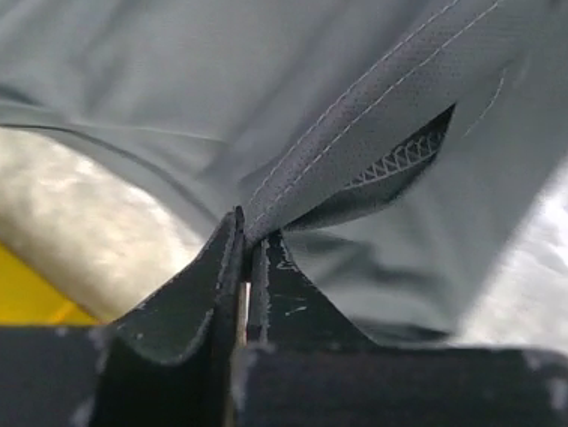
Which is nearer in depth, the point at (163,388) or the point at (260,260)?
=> the point at (163,388)
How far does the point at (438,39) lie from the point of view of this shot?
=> 18.0 centimetres
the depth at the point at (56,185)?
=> 26.7 centimetres
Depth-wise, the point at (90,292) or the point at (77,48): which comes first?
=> the point at (77,48)
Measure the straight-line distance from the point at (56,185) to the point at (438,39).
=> 18.0 centimetres
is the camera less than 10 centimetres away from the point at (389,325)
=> no
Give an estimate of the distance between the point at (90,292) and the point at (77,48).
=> 12.3 centimetres
